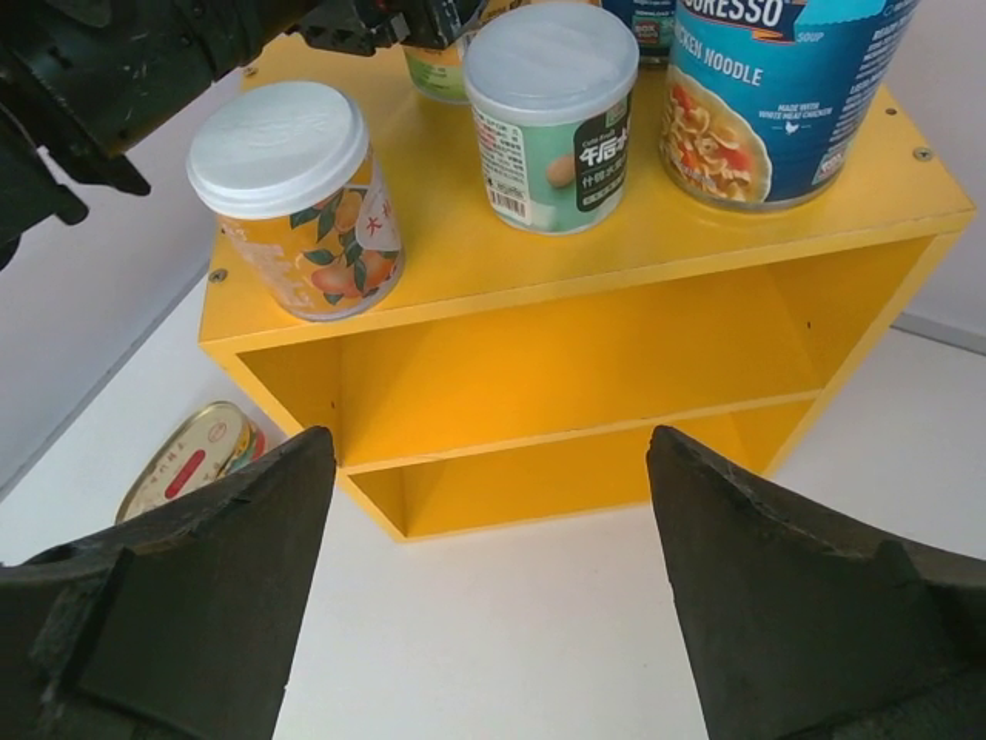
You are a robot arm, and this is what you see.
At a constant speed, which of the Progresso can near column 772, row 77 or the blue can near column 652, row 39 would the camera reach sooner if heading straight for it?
the Progresso can
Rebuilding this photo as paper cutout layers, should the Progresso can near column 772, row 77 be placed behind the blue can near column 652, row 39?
no
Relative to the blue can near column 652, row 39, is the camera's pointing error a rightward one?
no
